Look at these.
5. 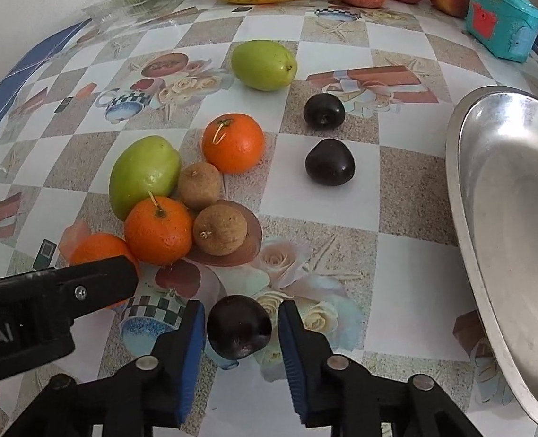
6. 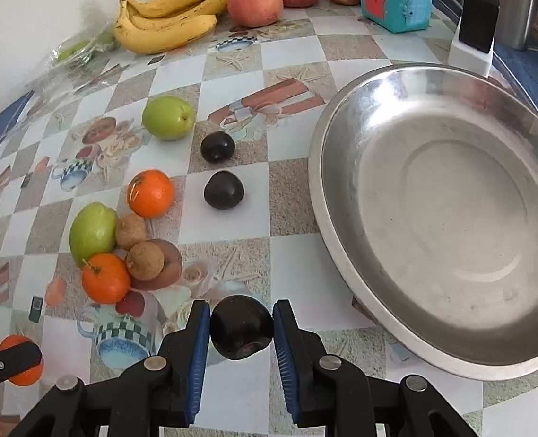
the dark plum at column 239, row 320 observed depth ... 10.8 cm
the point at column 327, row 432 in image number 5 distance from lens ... 10.4 cm
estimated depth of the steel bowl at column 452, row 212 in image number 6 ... 17.1 cm
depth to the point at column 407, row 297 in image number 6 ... 15.1 cm
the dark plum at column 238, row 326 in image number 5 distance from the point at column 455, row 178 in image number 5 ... 12.3 cm
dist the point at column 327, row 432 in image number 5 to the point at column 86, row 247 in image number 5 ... 14.9 cm
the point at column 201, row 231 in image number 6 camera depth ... 19.8 cm
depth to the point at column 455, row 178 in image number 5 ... 12.0 cm
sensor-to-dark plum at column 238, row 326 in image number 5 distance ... 11.2 cm
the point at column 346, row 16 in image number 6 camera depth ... 30.7 cm
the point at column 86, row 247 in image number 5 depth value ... 12.6 cm
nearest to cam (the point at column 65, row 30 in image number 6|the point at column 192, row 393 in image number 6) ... the point at column 192, row 393 in image number 6
